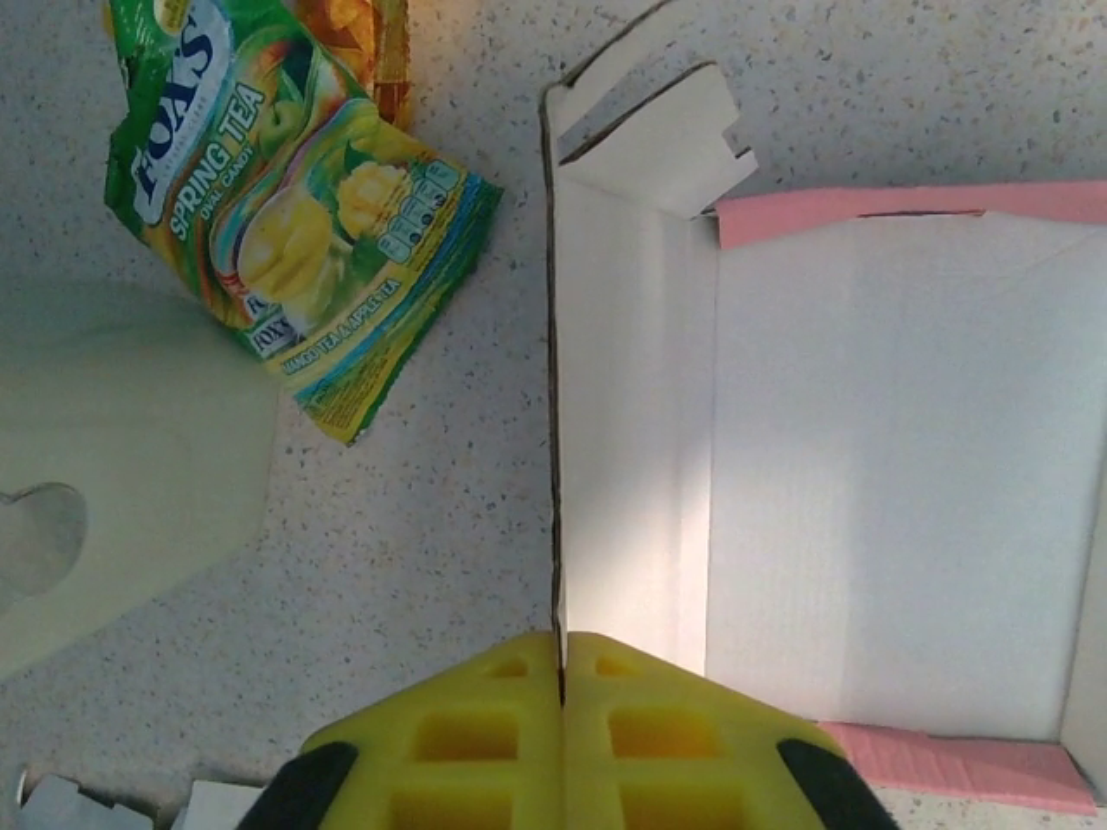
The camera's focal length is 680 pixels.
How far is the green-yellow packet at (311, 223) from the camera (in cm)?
26.5
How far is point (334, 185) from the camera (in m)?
0.243
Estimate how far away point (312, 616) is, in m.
0.341
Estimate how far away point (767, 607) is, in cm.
26.6
